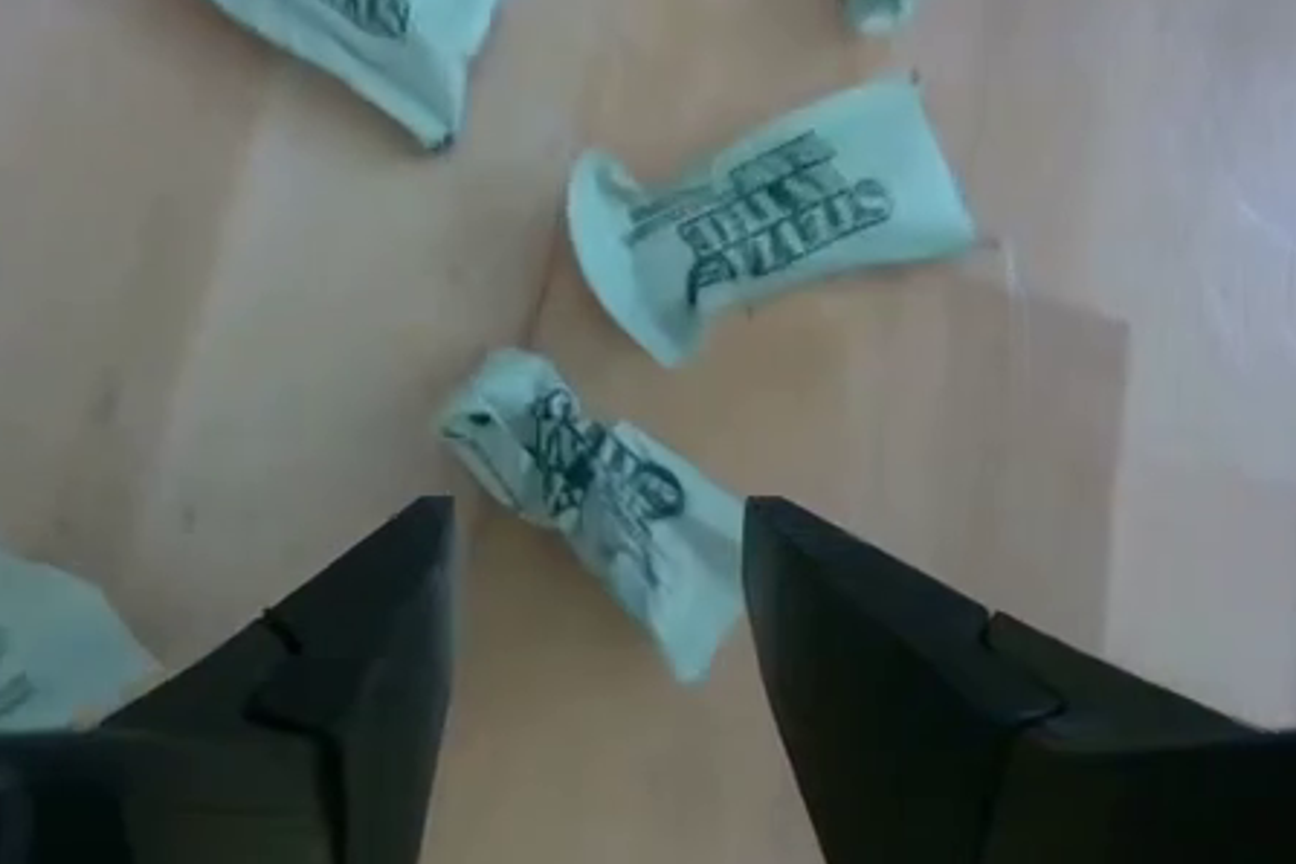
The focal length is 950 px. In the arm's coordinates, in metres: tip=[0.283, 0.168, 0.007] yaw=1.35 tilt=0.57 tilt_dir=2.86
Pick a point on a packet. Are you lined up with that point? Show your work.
Packet: at (578, 474)
Spot straight below the gripper: (607, 550)
Offset right in the picture ≈ -0.004 m
Offset up in the picture ≈ 0.009 m
Picture right, in the arm's axes = (cos(yaw), sin(yaw)) = (cos(1.35), sin(1.35)) = (0.219, 0.976)
Picture up, in the arm's axes = (-sin(yaw), cos(yaw)) = (-0.976, 0.219)
Move = offset right · picture right + offset up · picture up = -0.004 · (0.219, 0.976) + 0.009 · (-0.976, 0.219) = (-0.010, -0.002) m
Target = tip + move = (0.283, 0.168) + (-0.010, -0.002) = (0.273, 0.166) m
Distance to move = √((-0.010)² + (-0.002)²) = 0.010 m
Lined up (within 0.02 m)? 0.010 < 0.02, so yes
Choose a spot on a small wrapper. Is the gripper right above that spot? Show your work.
Small wrapper: at (821, 201)
Spot straight below the gripper: (607, 550)
Offset right in the picture ≈ 0.032 m
Offset up in the picture ≈ 0.050 m
Picture right, in the arm's axes = (cos(yaw), sin(yaw)) = (cos(1.35), sin(1.35)) = (0.219, 0.976)
Picture up, in the arm's axes = (-sin(yaw), cos(yaw)) = (-0.976, 0.219)
Move = offset right · picture right + offset up · picture up = 0.032 · (0.219, 0.976) + 0.050 · (-0.976, 0.219) = (-0.042, 0.042) m
Target = tip + move = (0.283, 0.168) + (-0.042, 0.042) = (0.241, 0.210) m
Distance to move = √((-0.042)² + 0.042²) = 0.059 m
Lined up (within 0.02 m)? 0.059 ≥ 0.02, so no
